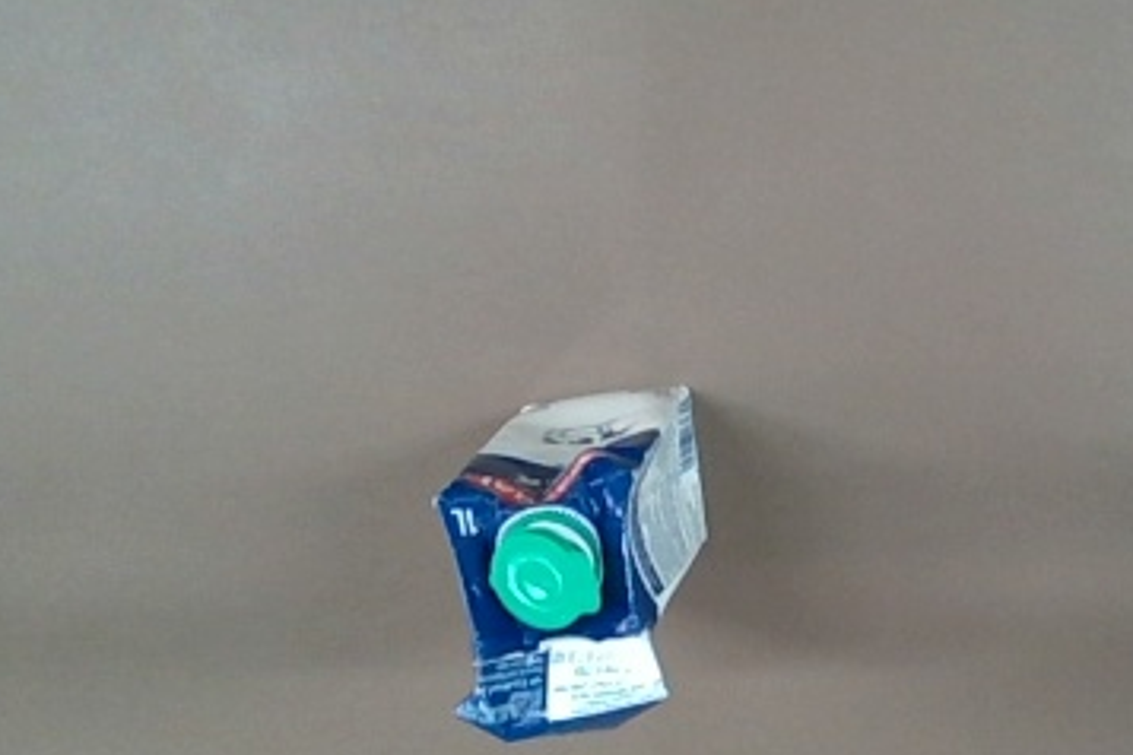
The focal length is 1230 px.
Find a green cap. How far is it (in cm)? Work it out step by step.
Location: (547, 547)
Opposite edges: (545, 509), (545, 629)
Size in pixels = 629 - 509 = 120 px
Physical size ~ 3.6 cm
Depth = focal length * physical size / size in pixels = 1230 * 3.6 / 120 = 36.9 cm
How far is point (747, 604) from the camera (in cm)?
55.3
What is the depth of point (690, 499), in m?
0.505
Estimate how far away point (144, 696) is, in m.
0.565
